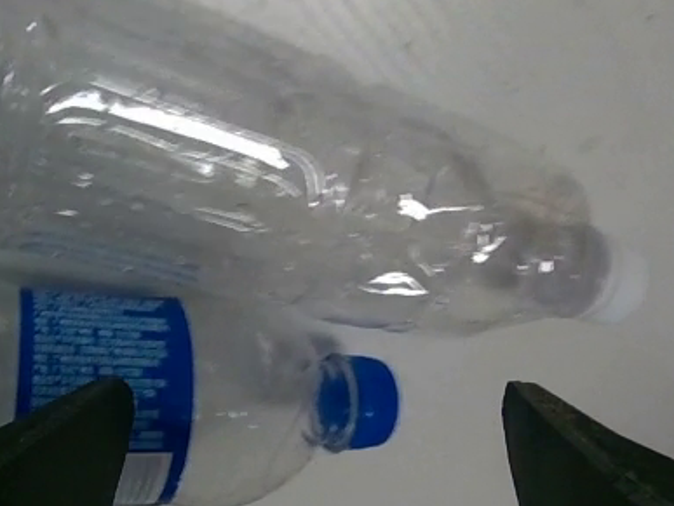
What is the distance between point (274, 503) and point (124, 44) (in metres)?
0.174

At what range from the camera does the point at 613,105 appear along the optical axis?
0.806 feet

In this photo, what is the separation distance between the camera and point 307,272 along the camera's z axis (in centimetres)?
22.6

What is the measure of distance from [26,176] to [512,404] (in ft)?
0.449

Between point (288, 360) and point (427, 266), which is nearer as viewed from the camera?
point (288, 360)

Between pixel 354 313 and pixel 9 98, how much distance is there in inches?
4.92

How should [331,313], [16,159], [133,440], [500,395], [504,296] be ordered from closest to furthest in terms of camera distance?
[133,440] → [16,159] → [331,313] → [504,296] → [500,395]

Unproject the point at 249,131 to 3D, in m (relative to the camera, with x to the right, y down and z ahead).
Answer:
(-0.025, -0.035, 0.201)

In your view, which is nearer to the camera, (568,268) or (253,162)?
(253,162)

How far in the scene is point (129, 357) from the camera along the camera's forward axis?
0.545 feet

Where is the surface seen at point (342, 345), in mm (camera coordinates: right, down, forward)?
(2, 33, 243)

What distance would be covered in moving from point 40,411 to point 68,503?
17 millimetres

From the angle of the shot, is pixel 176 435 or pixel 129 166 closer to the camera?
pixel 176 435

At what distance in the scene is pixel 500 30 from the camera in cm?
21.9

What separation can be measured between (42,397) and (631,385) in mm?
260

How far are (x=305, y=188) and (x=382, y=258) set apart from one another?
3.9 centimetres

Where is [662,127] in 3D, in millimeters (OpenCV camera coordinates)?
(121, -46, 258)

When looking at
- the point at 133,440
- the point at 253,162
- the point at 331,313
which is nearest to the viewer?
the point at 133,440

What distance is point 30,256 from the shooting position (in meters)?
0.192

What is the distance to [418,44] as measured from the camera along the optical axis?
0.210m

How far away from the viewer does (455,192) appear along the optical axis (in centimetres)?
23.5

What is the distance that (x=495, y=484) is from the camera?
0.306 metres

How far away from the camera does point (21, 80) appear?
0.175 meters
